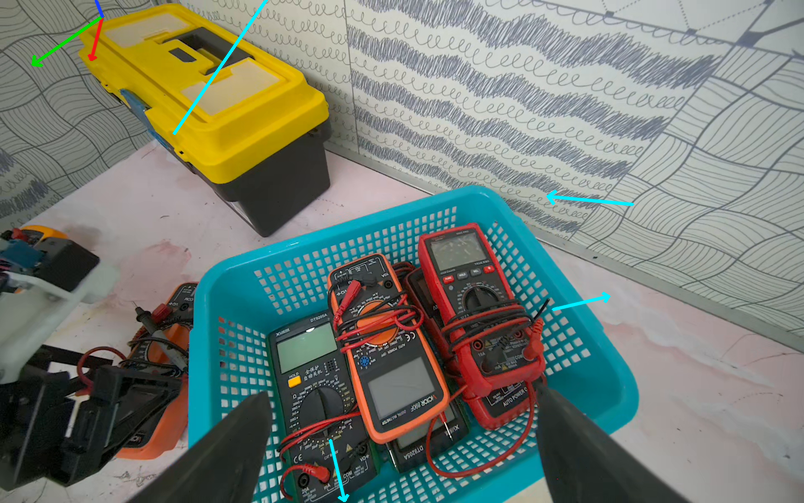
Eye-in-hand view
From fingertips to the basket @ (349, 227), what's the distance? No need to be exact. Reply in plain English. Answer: Straight-line range from the fingertips to the basket @ (349, 227): 10 in.
